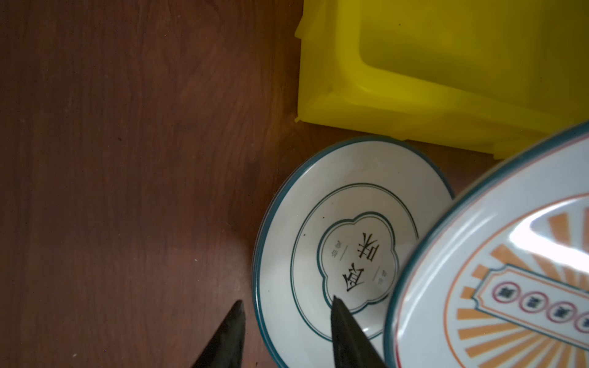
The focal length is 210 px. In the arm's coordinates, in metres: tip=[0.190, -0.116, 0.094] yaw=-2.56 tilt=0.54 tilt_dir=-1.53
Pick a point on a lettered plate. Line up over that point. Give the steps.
Lettered plate: at (352, 210)
Where the gripper would land: (264, 266)
Error right in the image ≈ 0.077 m
Error up in the image ≈ 0.035 m
Image right, in the arm's axes = (cos(yaw), sin(yaw)) = (cos(-2.56), sin(-2.56)) = (-0.836, -0.549)
Image up, in the arm's axes = (-sin(yaw), cos(yaw)) = (0.549, -0.836)
Move = error right * image right + error up * image up = 0.077 * (-0.836, -0.549) + 0.035 * (0.549, -0.836) = (-0.045, -0.072) m
Goal = tip + move = (0.190, -0.116) + (-0.045, -0.072) = (0.145, -0.188) m
Length of the move = sqrt((-0.045)^2 + (-0.072)^2) = 0.085 m
Lined up before moving (within 0.02 m)? 0.085 >= 0.02, so no
